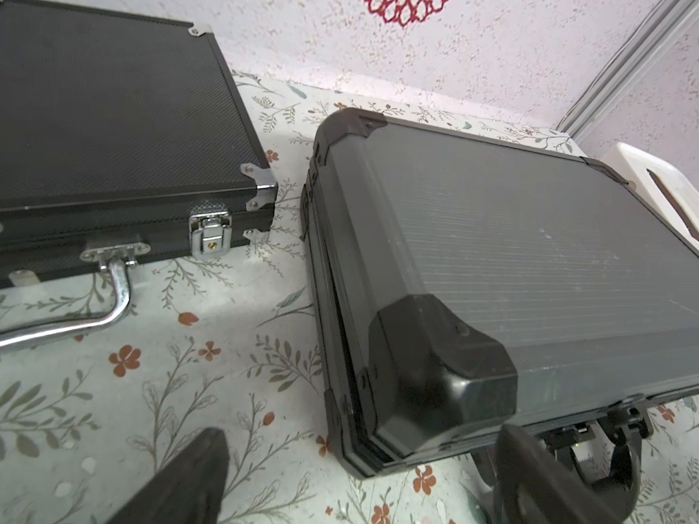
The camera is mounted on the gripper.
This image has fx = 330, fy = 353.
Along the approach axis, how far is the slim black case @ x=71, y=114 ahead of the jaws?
15.8 cm
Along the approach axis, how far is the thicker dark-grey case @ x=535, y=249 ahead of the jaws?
12.3 cm
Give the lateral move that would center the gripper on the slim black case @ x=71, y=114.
left: 18.4 cm
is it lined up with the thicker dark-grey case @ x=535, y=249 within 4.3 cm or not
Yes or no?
no
